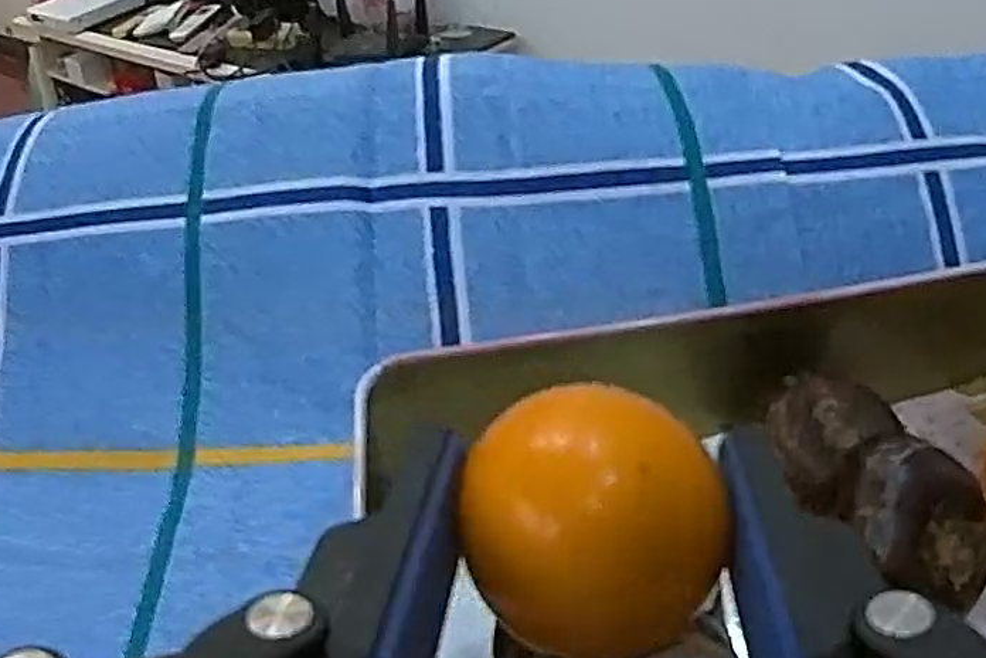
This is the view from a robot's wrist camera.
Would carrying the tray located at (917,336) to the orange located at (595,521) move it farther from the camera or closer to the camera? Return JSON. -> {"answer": "closer"}
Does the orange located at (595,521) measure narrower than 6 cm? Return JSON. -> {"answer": true}
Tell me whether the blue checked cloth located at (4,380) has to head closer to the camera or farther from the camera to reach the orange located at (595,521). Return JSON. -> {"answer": "closer"}
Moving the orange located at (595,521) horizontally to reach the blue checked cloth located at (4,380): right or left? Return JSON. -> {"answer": "left"}
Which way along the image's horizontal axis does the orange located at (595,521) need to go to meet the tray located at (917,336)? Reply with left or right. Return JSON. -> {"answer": "right"}
